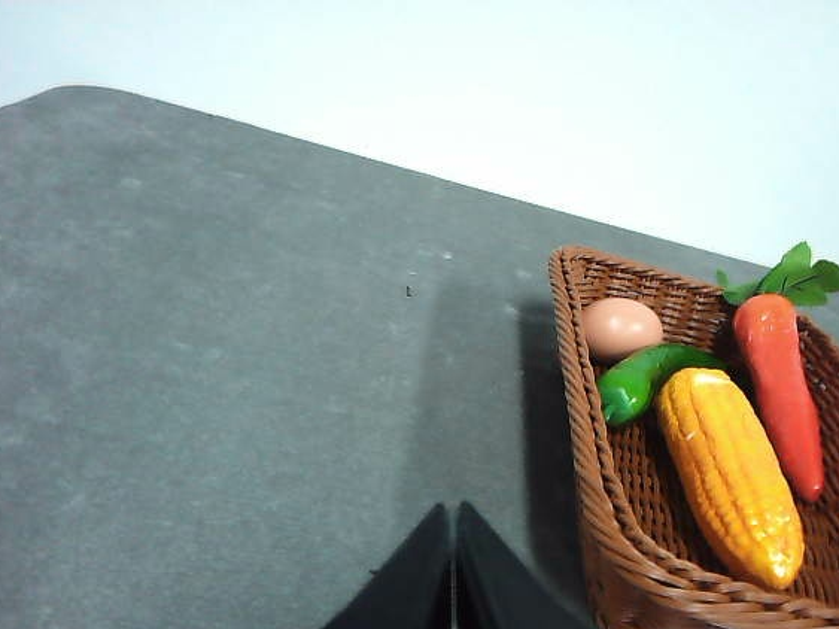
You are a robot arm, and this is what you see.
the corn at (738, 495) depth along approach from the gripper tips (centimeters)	14.7
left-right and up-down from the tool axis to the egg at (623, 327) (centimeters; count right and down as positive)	10.6, 6.0
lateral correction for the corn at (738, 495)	right
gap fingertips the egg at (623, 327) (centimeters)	32.4
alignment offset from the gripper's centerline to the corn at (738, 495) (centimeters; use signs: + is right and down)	12.1, 8.6
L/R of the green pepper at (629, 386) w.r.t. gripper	right
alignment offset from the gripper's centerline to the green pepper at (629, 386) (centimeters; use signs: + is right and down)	9.3, 7.1
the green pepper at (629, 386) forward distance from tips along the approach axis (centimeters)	23.1
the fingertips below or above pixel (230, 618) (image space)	above
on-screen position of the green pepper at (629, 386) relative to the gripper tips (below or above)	above
